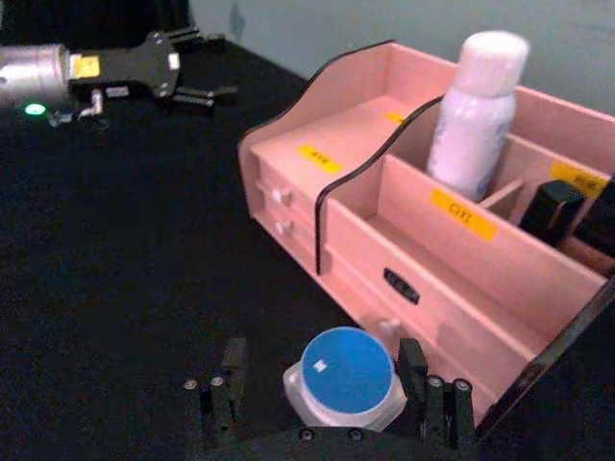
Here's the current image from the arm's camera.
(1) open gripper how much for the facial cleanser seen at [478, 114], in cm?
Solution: ~4.2 cm.
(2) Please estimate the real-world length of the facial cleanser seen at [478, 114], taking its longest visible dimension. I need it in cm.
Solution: ~9.6 cm.
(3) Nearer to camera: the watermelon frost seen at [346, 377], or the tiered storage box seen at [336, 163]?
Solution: The watermelon frost.
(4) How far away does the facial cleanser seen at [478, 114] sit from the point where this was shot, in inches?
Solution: ~8.9 in.
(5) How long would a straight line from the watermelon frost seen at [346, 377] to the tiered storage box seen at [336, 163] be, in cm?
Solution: ~17.6 cm.
